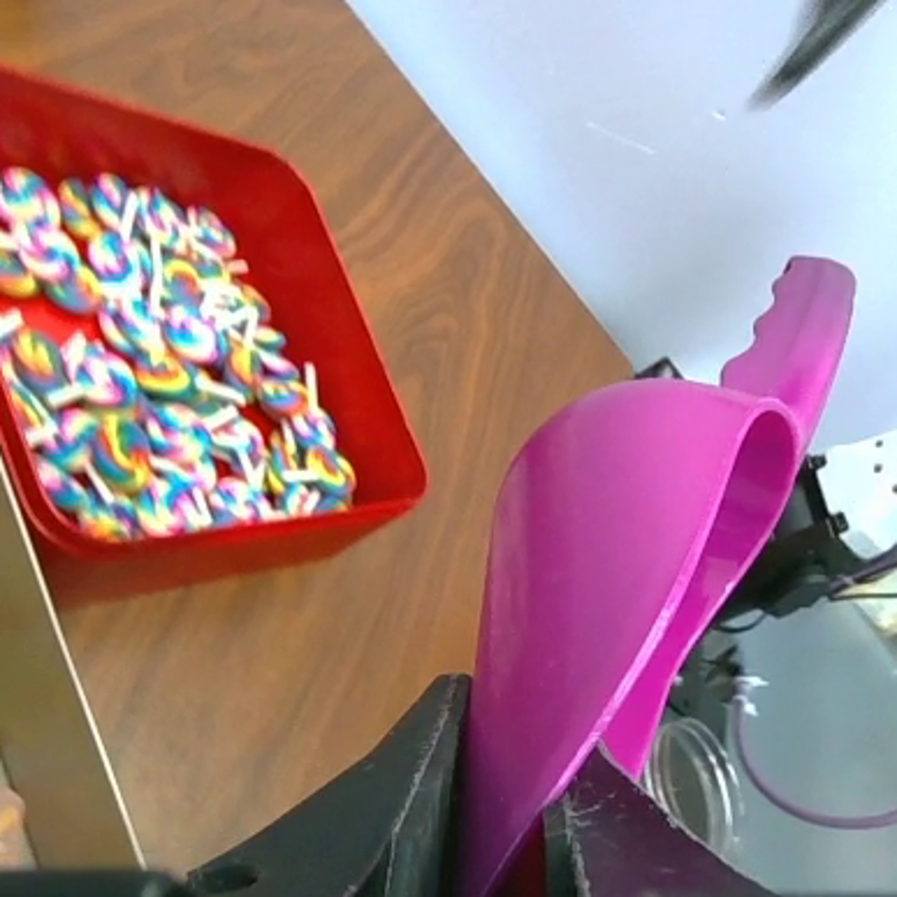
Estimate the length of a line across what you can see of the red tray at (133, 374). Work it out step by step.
Actual size ≈ 19.6 cm
Edges: (7, 69), (216, 575)
Size in pixels = √((216 - 7)² + (575 - 69)²) = 547 px
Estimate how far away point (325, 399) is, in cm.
44.0
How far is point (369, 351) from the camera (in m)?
0.42
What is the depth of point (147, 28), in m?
0.48
